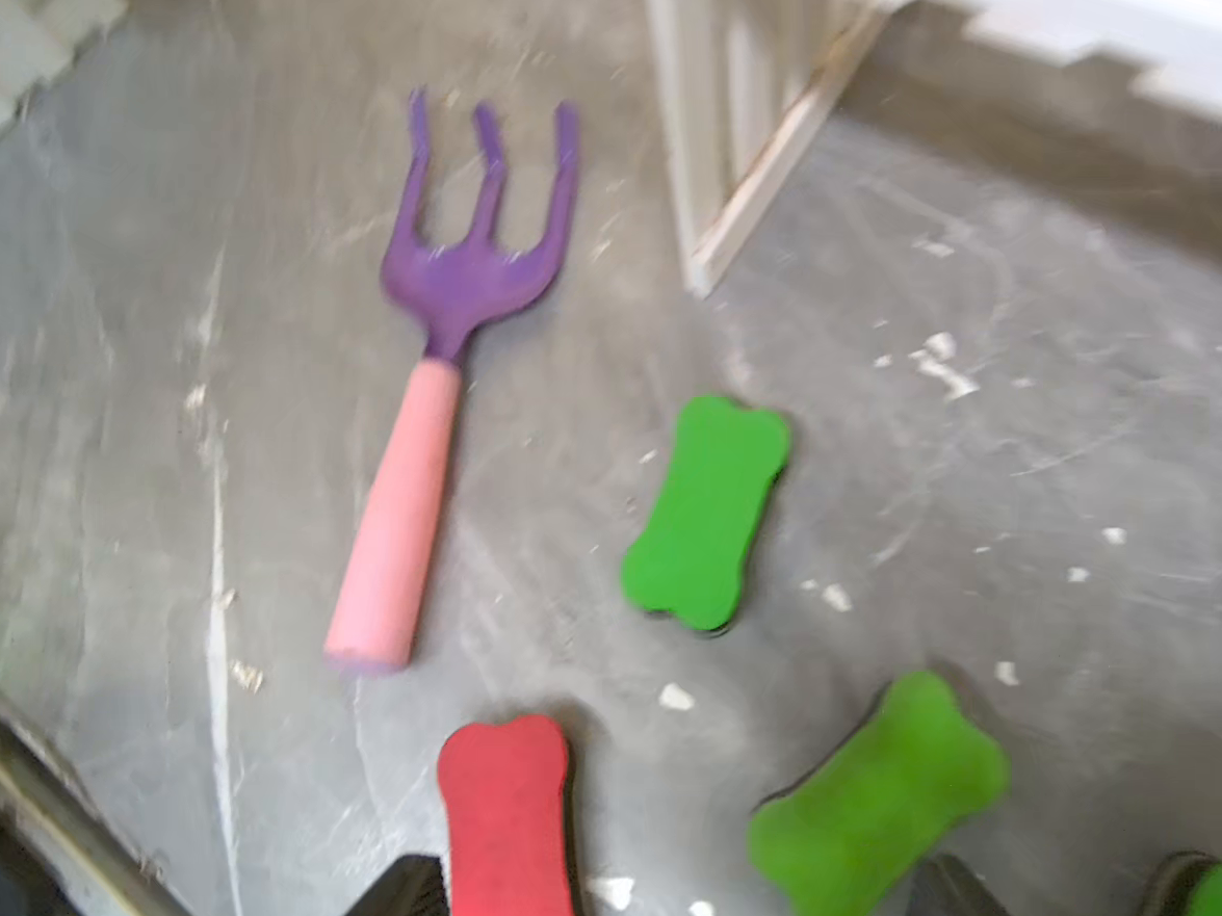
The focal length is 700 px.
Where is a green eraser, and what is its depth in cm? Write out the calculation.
Location: (834, 841)
Edge pixels: (784, 892), (968, 722)
Span in the image = √((968 - 784)² + (892 - 722)²) = 251 px
True span ≈ 6.6 cm
Depth = focal length × true span / span in the image = 700 × 6.6 / 251 = 18.4 cm
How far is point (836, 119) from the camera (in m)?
0.290
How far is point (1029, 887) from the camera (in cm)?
19.9
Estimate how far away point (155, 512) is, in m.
0.269
